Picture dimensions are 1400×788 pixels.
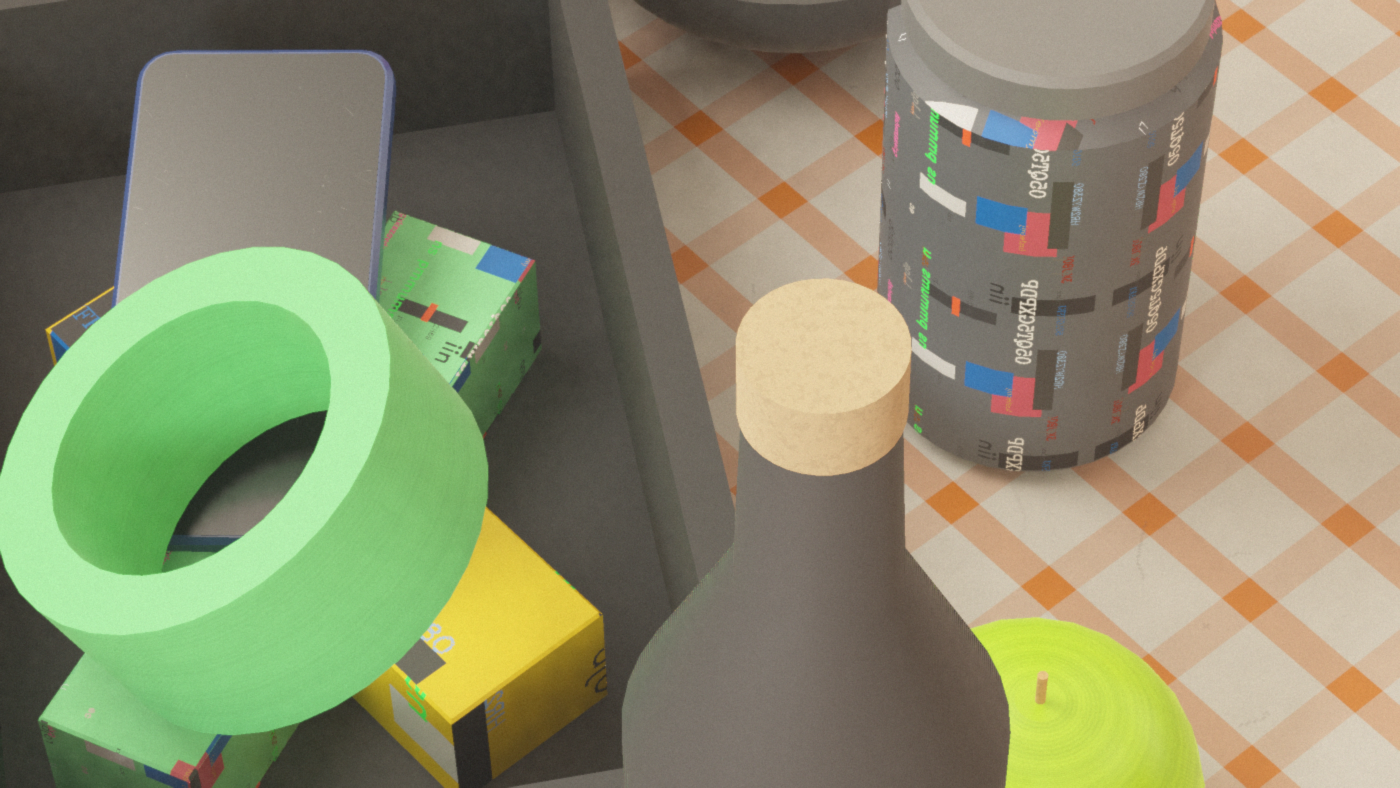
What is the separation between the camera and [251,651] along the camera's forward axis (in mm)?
833

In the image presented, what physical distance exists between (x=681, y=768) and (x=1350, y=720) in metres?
0.296

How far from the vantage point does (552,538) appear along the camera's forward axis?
97.0 cm

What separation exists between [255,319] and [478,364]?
10.1cm

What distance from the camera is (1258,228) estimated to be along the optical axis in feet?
3.409

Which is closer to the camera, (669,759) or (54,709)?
(669,759)

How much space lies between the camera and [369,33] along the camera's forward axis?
102.9 centimetres

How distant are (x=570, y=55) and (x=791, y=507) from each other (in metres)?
0.374

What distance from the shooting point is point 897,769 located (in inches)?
26.82

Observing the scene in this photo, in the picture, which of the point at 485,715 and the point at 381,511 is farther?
the point at 485,715

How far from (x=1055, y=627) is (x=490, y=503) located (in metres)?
0.179

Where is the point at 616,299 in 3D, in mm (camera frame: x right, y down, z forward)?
(-22, -25, 969)

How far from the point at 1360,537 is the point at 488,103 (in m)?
0.281

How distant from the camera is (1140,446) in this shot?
0.990m

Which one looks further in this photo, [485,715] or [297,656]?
[485,715]

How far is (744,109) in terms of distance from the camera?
1.071 meters

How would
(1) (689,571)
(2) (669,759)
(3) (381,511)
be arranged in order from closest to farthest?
(2) (669,759), (3) (381,511), (1) (689,571)

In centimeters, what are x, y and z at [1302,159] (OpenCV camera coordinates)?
(17.4, -6.8, 105.6)

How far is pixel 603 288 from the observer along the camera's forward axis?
1002 mm

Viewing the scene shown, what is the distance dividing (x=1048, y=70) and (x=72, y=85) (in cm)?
30.1

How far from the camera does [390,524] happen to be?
0.835 metres

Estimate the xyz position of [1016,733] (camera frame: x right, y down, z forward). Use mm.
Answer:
(73, 78, 843)

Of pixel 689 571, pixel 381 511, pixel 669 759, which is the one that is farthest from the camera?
pixel 689 571
